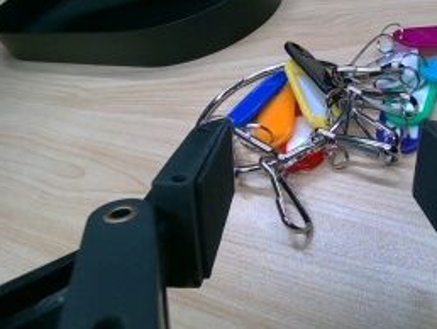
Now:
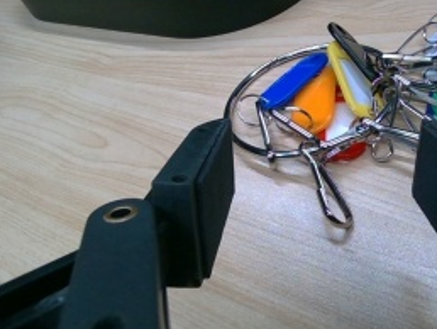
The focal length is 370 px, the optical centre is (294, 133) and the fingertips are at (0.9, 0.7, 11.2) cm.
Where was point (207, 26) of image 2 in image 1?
[178, 53]
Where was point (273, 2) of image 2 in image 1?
[240, 26]
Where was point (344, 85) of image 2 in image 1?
[301, 100]
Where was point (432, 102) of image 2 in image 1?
[384, 109]
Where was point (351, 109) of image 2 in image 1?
[309, 121]
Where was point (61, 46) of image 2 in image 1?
[41, 83]
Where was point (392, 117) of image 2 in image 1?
[346, 126]
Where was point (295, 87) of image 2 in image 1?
[258, 105]
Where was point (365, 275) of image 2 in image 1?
[322, 276]
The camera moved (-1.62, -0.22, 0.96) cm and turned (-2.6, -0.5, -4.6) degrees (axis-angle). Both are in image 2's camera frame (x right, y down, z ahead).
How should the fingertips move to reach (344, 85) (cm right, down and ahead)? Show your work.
Same point in image 1: (301, 100)
Lens distortion: small
Corrected for the turn = (301, 100) rotated by (2.6, 0.5, 4.6) degrees = (308, 84)
Disparity in x = 308 - 344 = -36 px
Pixels from centre = 308 - 294 = 14 px
Depth = (focal length · move right - pixels from centre · move ahead) / disparity = (370 · (-1.62) - 14 · 0.96) / (-36) = (-599.4 - 13.44) / (-36) = -612.84 / (-36) = 17.0 cm
Right of the camera = (x - centre x) · depth / focal length = (344 - 294) · 17.0 / 370 = 2.3 cm
Down from the camera = (y - centre y) · depth / focal length = (85 - 133) · 17.0 / 370 = -2.2 cm
Offset = (right, down, depth) - fingertips = (2.3, -2.2, 17.0) - (0.9, 0.7, 11.2) = (1.4, -2.9, 5.8) cm
Between the fingers? no
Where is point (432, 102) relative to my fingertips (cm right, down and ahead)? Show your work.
Same point in image 1: (384, 109)
Lens distortion: small
Corrected for the turn = (384, 109) rotated by (2.6, 0.5, 4.6) degrees = (390, 100)
Disparity in x = 390 - 432 = -42 px
Pixels from centre = 390 - 294 = 96 px
Depth = (focal length · move right - pixels from centre · move ahead) / disparity = (370 · (-1.62) - 96 · 0.96) / (-42) = (-599.4 - 92.16) / (-42) = -691.56 / (-42) = 16.5 cm
Right of the camera = (x - centre x) · depth / focal length = (432 - 294) · 16.5 / 370 = 6.2 cm
Down from the camera = (y - centre y) · depth / focal length = (102 - 133) · 16.5 / 370 = -1.4 cm
Offset = (right, down, depth) - fingertips = (6.2, -1.4, 16.5) - (0.9, 0.7, 11.2) = (5.3, -2.1, 5.3) cm
Between the fingers? no
